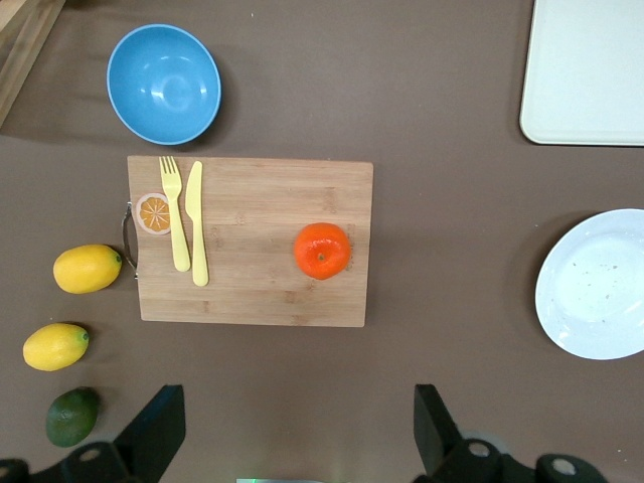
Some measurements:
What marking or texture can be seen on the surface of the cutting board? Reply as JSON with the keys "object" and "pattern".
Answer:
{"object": "cutting board", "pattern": "wood grain"}
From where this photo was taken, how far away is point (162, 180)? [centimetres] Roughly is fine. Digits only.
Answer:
52
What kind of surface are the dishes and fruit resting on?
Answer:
They are resting on a plain, flat, brownish-grey surface.
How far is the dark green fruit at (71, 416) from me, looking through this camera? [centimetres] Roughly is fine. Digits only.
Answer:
56
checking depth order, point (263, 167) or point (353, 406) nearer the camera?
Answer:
point (263, 167)
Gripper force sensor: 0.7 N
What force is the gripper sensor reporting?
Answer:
The gripper force sensor is reporting 0.7 N.
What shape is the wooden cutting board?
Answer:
Rectangular
